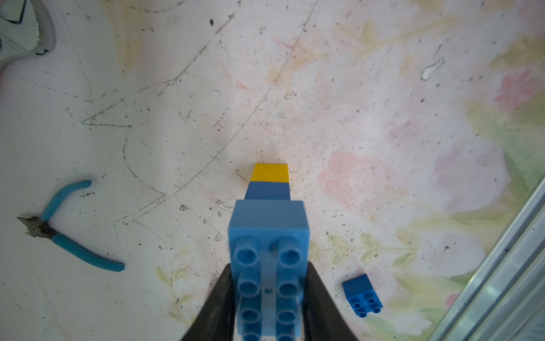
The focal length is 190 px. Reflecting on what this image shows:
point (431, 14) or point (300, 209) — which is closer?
point (300, 209)

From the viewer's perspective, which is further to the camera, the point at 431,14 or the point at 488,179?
the point at 488,179

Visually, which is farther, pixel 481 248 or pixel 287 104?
pixel 481 248

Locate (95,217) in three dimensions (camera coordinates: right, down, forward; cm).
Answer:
(-20.3, 5.7, 22.4)

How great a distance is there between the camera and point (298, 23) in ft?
0.48

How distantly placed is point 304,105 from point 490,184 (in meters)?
0.19

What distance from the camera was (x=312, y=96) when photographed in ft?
0.54

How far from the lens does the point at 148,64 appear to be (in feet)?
0.54

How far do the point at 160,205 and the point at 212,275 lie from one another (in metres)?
0.11

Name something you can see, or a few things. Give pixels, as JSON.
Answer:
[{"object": "blue-and-yellow handle", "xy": [268, 184]}]

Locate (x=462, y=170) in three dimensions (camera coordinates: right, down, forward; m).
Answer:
(0.182, 0.004, 0.178)

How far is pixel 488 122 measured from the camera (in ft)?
0.54

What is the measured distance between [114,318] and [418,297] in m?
0.42

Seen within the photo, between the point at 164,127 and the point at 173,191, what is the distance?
0.07 metres

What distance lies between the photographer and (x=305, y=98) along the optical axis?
0.17 metres

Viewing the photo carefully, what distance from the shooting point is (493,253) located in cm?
20.7

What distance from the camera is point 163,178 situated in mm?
200

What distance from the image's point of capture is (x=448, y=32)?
0.471 ft
